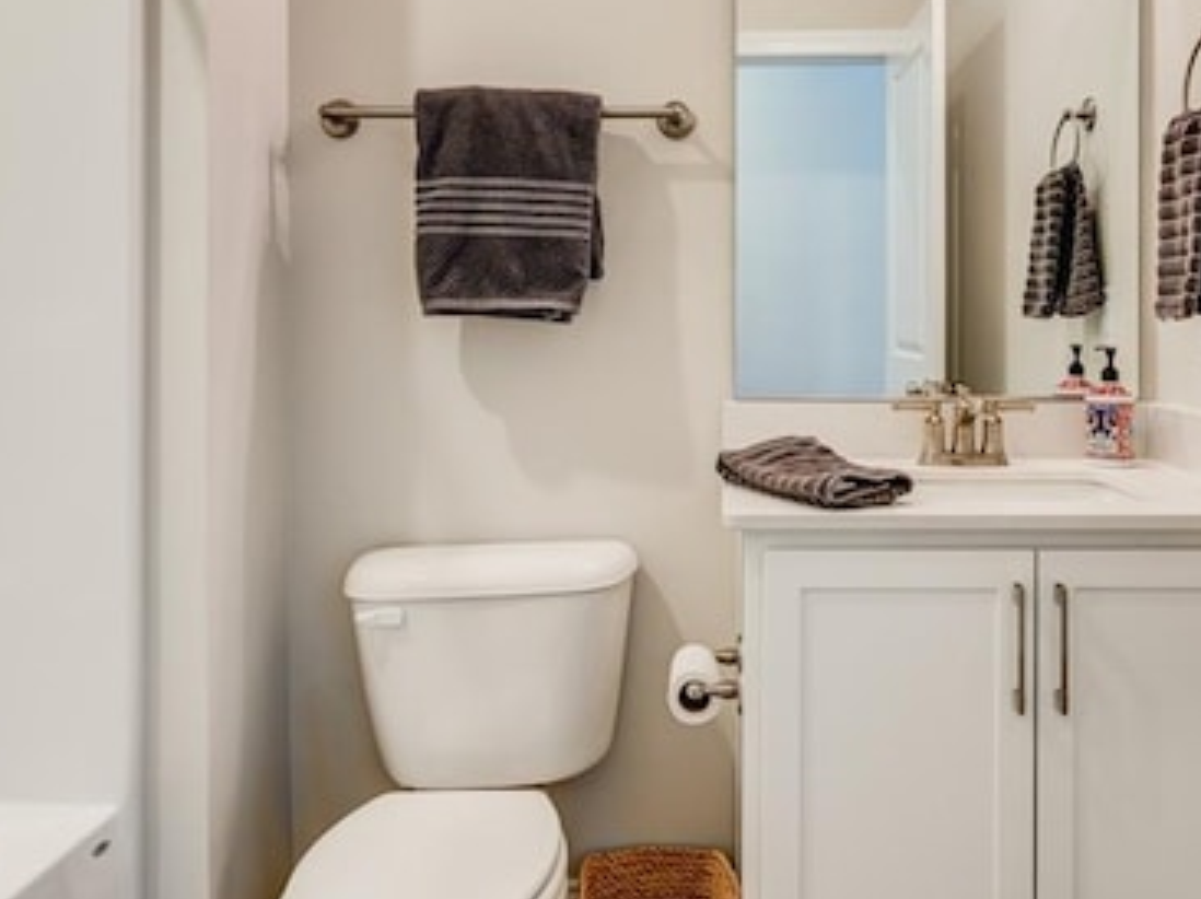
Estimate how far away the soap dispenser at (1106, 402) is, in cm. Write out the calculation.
Edges: (1111, 345), (1108, 459)
True span ≈ 19.8 cm
Span in pixels = sqrt((1111 - 1108)^2 + (459 - 345)^2) = 114 px
Focal length ≈ 1040 px
Distance = focal length * true span / span in pixels = 1040 * 19.8 / 114 = 180.6 cm
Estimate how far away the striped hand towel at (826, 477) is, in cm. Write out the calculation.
Edges: (723, 451), (906, 496)
True span ≈ 26.8 cm
Span in pixels = sqrt((906 - 723)^2 + (496 - 451)^2) = 188 px
Distance = focal length * true span / span in pixels = 1040 * 26.8 / 188 = 148.3 cm
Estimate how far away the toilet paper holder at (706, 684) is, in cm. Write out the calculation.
Edges: (704, 645), (704, 719)
True span ≈ 11.1 cm
Span in pixels = 719 - 645 = 74 px
Distance = focal length * true span / span in pixels = 1040 * 11.1 / 74 = 156.0 cm
